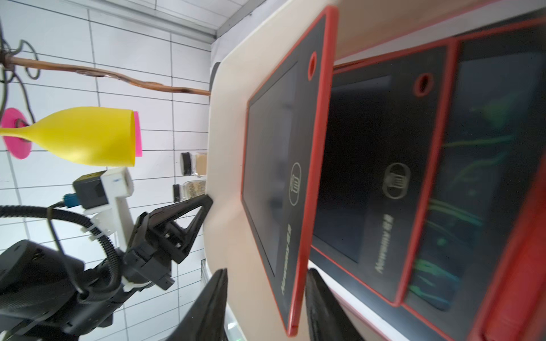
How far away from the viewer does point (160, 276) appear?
0.744ft

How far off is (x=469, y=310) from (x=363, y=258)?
54 millimetres

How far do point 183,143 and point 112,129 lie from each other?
0.34 meters

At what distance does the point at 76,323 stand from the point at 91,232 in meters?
0.10

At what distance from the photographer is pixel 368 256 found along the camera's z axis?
0.437ft

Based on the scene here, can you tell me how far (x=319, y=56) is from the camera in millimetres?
84

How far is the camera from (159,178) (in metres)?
0.59

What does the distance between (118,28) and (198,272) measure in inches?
30.10

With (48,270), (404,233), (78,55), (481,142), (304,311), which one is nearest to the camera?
(481,142)

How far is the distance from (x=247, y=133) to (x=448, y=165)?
0.657 feet

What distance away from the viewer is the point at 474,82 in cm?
8.0

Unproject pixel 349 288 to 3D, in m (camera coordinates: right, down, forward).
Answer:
(0.069, 0.090, 0.157)

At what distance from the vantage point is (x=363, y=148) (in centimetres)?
13.9

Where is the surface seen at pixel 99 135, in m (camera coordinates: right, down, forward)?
(-0.224, -0.044, 0.258)

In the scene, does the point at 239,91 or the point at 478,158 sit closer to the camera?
the point at 478,158

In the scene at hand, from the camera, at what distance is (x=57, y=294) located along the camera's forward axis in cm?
20.2

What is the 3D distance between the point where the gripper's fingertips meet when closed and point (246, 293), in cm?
14.2

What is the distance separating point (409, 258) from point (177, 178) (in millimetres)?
631

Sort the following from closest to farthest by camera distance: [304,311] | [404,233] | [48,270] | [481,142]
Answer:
1. [481,142]
2. [404,233]
3. [304,311]
4. [48,270]

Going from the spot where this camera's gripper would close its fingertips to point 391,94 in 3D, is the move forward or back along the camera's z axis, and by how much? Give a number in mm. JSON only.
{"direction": "forward", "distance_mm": 27}

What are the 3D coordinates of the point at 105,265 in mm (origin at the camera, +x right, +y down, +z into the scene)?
(-201, 112, 239)

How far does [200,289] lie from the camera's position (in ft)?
2.56

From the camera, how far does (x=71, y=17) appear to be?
16.74 inches

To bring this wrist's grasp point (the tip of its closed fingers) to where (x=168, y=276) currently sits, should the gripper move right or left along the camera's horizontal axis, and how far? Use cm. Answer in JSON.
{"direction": "left", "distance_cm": 12.0}

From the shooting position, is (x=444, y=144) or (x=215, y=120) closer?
(x=444, y=144)

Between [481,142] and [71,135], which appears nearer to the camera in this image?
[481,142]

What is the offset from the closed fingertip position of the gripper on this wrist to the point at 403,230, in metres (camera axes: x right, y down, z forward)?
(0.076, -0.019, 0.011)
